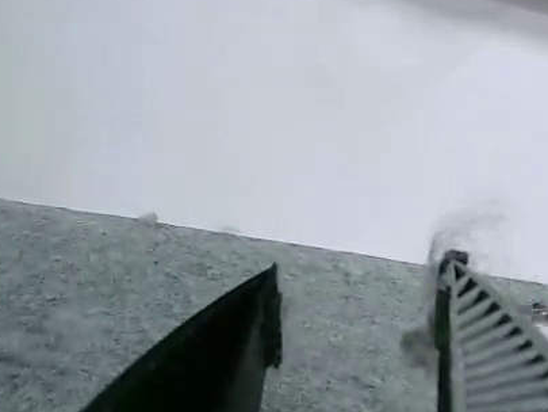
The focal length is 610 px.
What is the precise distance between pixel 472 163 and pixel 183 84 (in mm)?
231

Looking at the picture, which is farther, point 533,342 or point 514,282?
point 514,282

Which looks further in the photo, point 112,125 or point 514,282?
point 514,282

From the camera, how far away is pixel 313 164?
0.46m

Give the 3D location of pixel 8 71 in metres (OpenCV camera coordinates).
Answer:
(-0.177, -0.090, 0.421)

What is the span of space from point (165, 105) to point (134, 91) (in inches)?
0.89

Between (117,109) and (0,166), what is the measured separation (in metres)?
0.09

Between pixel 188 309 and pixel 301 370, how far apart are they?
0.263 ft

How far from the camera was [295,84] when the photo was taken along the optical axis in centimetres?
43.7

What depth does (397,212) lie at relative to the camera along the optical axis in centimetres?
48.7

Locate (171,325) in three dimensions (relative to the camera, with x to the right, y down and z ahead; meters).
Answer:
(-0.059, 0.070, 0.361)

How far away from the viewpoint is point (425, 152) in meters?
0.47

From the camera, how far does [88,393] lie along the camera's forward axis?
0.30 metres

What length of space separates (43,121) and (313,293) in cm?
22.2

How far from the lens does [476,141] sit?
466 millimetres

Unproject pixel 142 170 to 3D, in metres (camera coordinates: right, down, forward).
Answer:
(-0.096, -0.026, 0.456)

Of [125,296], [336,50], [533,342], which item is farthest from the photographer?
[336,50]

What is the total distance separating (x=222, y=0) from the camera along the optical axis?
1.345ft

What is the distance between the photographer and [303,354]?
36.2 cm

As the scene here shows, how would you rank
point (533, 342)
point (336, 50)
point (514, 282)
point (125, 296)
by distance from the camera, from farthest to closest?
point (514, 282)
point (336, 50)
point (125, 296)
point (533, 342)

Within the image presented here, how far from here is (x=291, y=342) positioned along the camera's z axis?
37.1 centimetres

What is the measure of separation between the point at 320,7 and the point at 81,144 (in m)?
0.19

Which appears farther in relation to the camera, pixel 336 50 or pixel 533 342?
pixel 336 50
